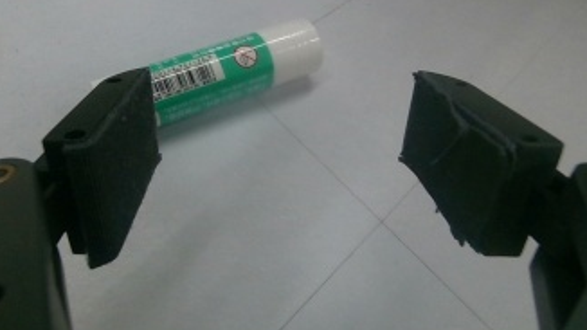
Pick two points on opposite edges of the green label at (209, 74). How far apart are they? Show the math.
True size ≈ 2.3 cm
Edges: (200, 49), (220, 104)
Size in pixels = √((220 - 200)² + (104 - 49)²) = 59 px
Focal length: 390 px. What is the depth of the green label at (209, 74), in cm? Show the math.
Depth = focal length · true size / size in pixels = 390 · 2.3 / 59 = 15.2 cm
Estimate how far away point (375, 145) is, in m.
0.17
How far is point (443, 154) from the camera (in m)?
0.09
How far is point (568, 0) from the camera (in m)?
0.24
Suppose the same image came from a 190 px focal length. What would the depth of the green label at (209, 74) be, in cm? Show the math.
Depth = focal length · true size / size in pixels = 190 · 2.3 / 59 = 7.4 cm
